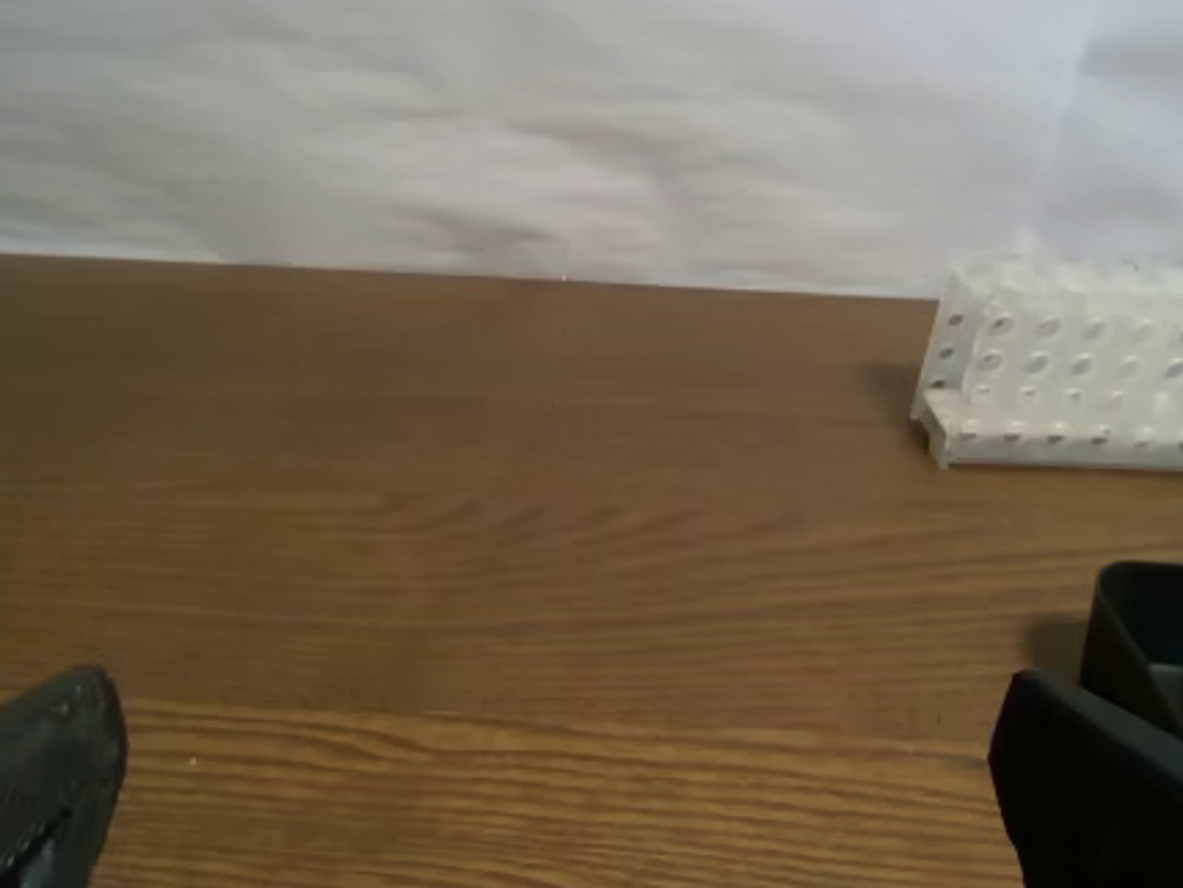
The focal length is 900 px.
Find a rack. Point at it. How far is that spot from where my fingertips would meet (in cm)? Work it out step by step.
Where the fingertips would meet: pixel (553, 724), depth ≈ 9.6 cm
Rack: pixel (1137, 373), depth ≈ 43.7 cm
Ahead = object depth − fingertip depth = 43.7 − 9.6 = 34.1 cm
Right of the fingertips ≈ 28.8 cm
Down from the fingertips ≈ -4.6 cm
Straight-line distance = √(ahead² + right² + down²) = √(34.1² + 28.8² + (-4.6)²) = 44.9 cm
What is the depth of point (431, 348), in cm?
54.6
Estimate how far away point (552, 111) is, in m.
0.587
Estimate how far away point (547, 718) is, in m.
0.311
